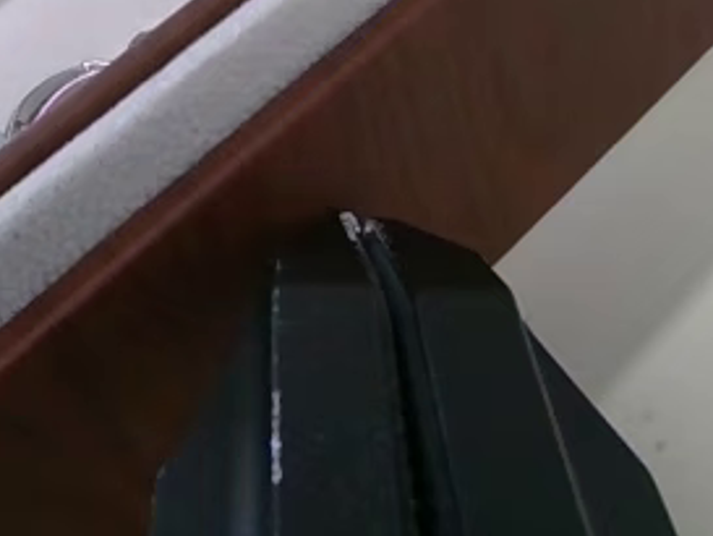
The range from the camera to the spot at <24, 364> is 8 cm.
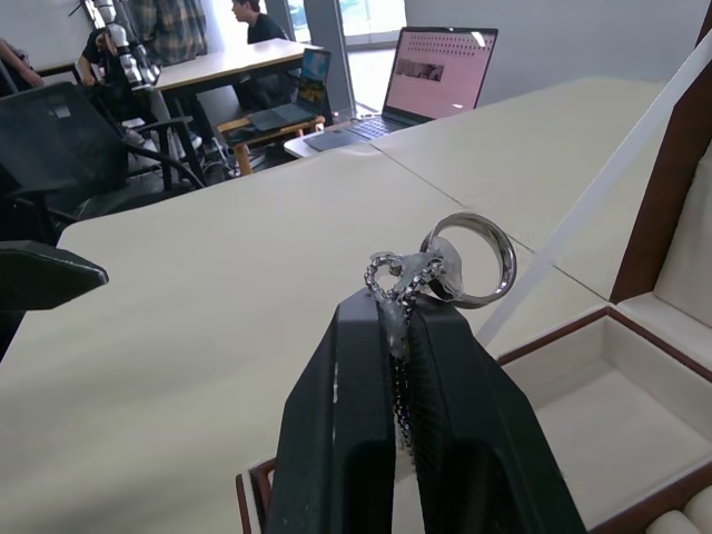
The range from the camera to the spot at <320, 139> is 118 cm.
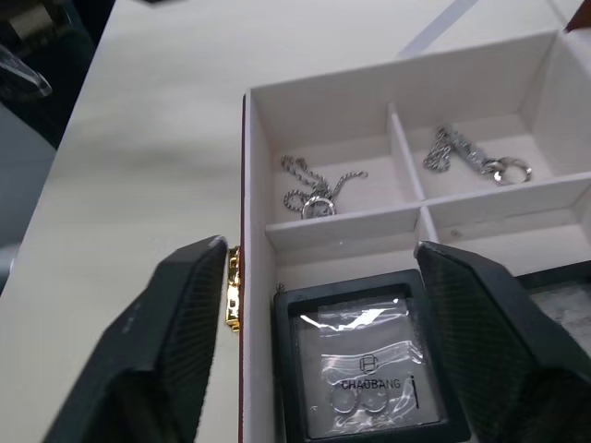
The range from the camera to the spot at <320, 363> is 17 cm.
